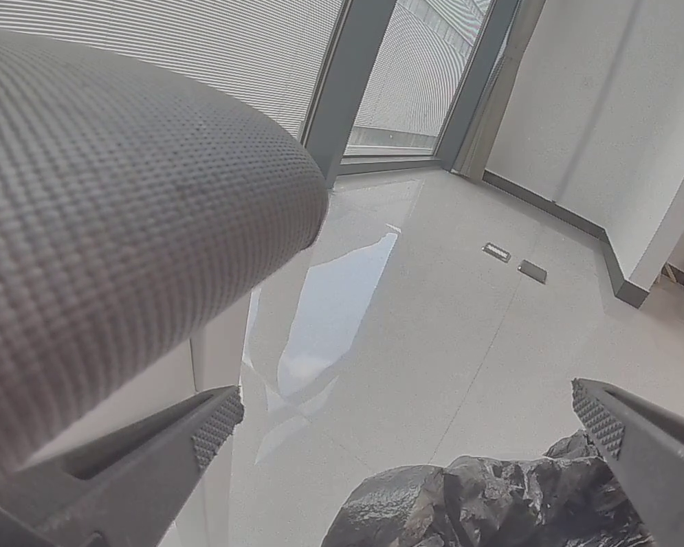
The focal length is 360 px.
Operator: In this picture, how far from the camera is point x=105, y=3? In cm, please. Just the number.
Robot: 56.9
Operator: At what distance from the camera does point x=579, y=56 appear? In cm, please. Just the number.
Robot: 189.2
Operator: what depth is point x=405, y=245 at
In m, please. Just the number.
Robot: 1.160
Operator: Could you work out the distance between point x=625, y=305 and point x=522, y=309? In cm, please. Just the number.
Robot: 73.3
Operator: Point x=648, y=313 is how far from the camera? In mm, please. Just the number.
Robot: 1269
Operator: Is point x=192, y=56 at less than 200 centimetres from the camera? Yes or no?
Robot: yes
